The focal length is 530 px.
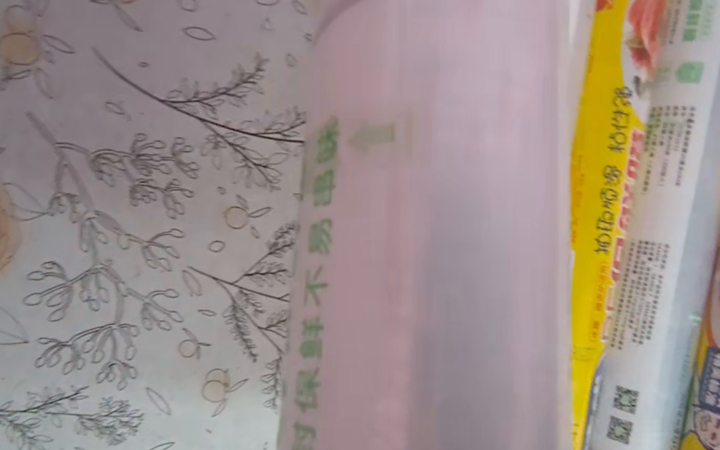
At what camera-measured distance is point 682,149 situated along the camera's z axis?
0.225 meters

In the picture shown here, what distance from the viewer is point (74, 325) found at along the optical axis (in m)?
0.214

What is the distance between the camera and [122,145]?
0.711 feet

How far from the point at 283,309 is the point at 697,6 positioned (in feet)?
0.728

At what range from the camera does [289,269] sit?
23.0cm

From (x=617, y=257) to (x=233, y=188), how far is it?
6.65 inches

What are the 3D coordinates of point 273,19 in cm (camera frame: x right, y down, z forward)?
(-3.4, -7.9, 22.7)

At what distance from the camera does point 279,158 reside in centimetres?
22.8

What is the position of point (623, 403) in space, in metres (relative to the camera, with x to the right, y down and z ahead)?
(0.122, 0.078, 0.226)

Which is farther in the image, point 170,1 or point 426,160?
point 170,1

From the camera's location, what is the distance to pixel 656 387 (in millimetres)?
223

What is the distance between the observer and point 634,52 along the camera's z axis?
0.222 m

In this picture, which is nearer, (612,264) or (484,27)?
(484,27)

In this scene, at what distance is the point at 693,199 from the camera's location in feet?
0.738

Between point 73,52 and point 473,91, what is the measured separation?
189 millimetres

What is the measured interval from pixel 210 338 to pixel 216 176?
6.2 centimetres

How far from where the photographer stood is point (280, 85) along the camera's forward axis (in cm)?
22.8

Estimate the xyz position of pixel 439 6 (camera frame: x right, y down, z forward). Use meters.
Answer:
(0.012, -0.029, 0.077)

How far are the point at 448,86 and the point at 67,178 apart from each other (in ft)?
0.606

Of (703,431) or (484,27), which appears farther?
(703,431)

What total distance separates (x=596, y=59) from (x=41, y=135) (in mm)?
224
